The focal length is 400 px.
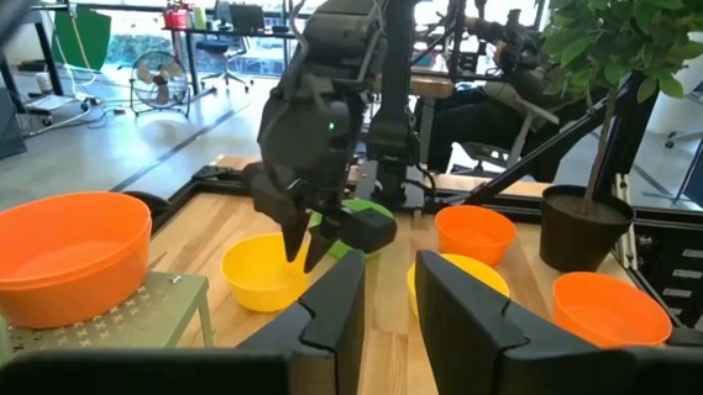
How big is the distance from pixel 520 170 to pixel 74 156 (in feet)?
11.77

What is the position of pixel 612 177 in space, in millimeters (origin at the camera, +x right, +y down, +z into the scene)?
(414, -32, 626)

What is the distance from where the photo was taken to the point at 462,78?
2337mm

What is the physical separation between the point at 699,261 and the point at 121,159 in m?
3.51

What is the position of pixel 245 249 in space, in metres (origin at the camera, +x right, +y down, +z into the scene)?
(-0.143, 0.071, 0.539)

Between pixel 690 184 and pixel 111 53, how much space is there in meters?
5.61

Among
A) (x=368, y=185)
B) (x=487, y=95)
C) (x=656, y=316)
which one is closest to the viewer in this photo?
(x=656, y=316)

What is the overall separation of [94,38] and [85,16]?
0.22 metres

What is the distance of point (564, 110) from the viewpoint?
2.21 m

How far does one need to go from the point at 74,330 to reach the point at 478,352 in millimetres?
305

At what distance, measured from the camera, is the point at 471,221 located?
0.65 meters

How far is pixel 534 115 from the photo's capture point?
2236mm

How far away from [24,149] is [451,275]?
165.13 inches

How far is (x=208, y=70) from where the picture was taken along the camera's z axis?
16.184 ft

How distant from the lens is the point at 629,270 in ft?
1.95

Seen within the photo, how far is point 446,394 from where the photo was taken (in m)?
0.08

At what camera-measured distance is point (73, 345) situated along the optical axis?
26.4 cm

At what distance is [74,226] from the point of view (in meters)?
0.33

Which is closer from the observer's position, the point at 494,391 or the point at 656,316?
the point at 494,391

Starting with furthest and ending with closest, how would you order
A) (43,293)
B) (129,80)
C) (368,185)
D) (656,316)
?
(129,80), (368,185), (656,316), (43,293)

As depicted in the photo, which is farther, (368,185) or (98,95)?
(98,95)

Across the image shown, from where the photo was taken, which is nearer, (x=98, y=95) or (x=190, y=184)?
(x=190, y=184)

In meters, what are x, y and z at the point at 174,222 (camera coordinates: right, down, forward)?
(-0.296, 0.043, 0.673)
